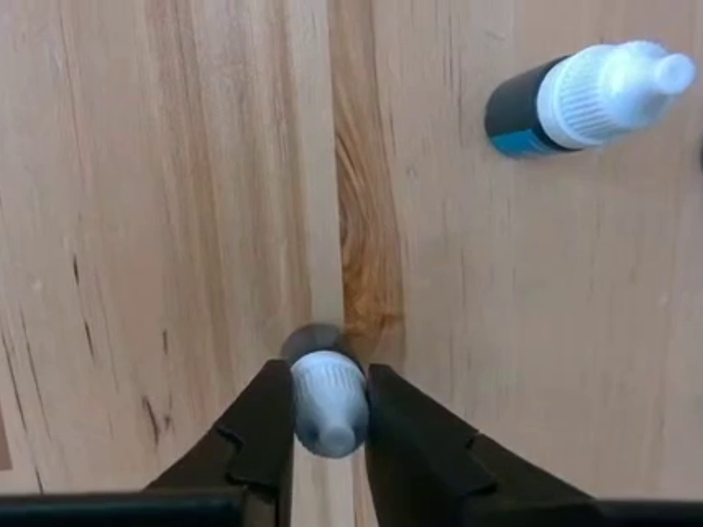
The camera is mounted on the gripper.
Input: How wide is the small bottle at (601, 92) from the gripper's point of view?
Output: 1.7cm
